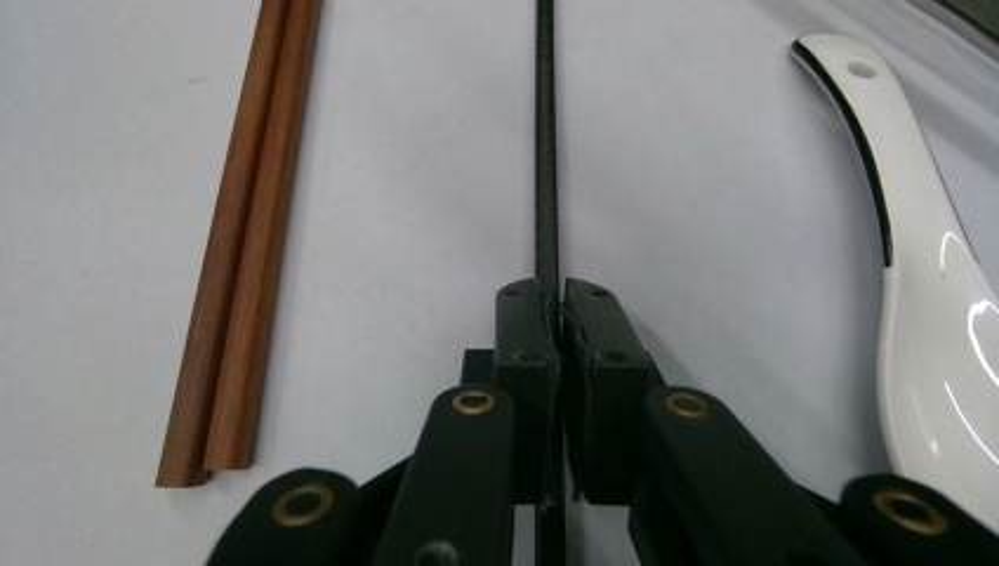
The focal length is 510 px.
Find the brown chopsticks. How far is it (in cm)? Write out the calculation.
Pixel: (241, 258)
Opposite edges: (209, 237), (281, 251)
Span in pixels = sqrt((281 - 209)^2 + (251 - 237)^2) = 73 px
Actual span: about 1.6 cm
Depth = focal length * actual span / span in pixels = 510 * 1.6 / 73 = 11.2 cm
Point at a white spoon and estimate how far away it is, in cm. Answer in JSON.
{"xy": [931, 328], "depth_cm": 10.4}
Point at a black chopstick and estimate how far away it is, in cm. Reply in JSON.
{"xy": [545, 142], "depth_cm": 12.2}
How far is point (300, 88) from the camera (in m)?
0.128
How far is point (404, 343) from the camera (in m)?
0.108
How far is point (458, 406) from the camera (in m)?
0.068
